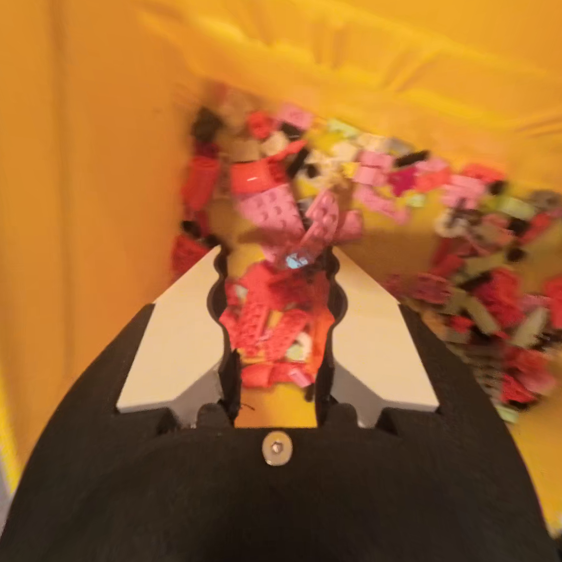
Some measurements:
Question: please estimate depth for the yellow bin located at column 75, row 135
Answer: roughly 7.9 cm

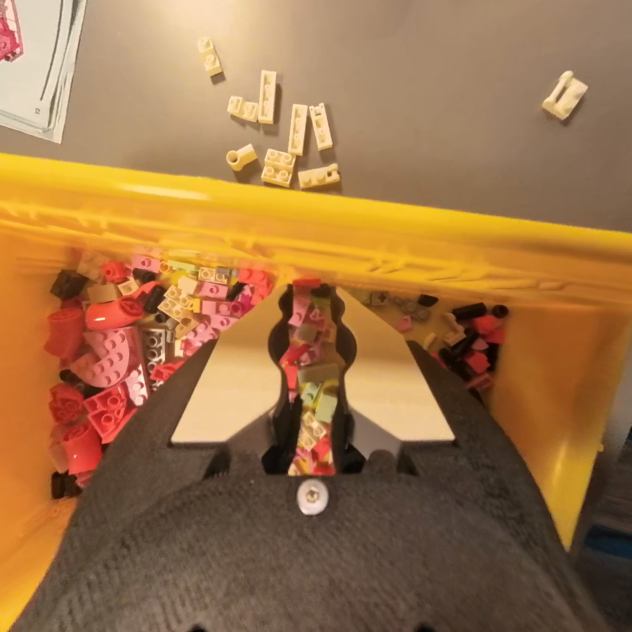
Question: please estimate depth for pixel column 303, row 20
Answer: roughly 14.2 cm

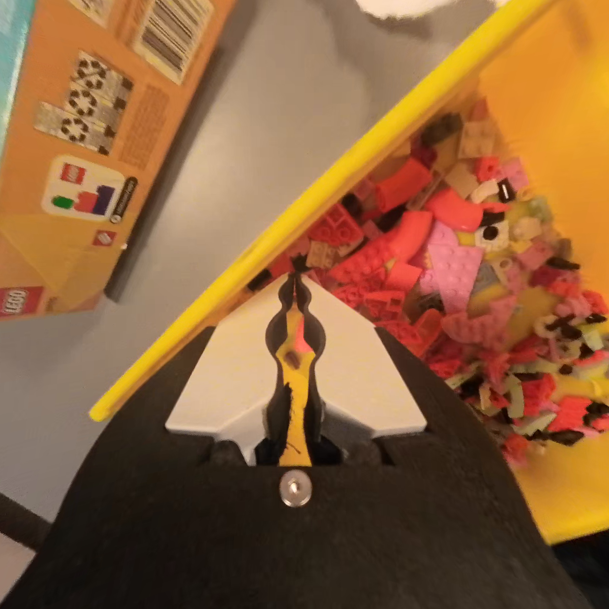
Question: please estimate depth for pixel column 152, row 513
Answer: roughly 4.6 cm

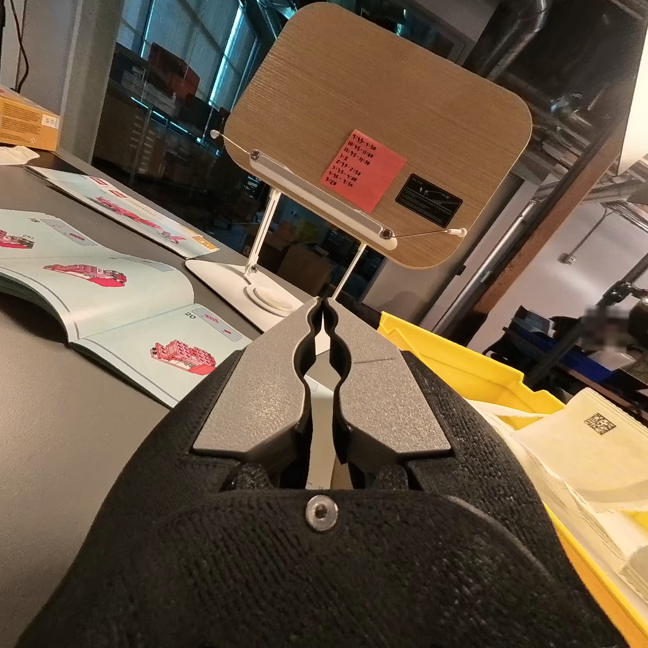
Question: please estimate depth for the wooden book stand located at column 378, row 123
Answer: roughly 33.7 cm

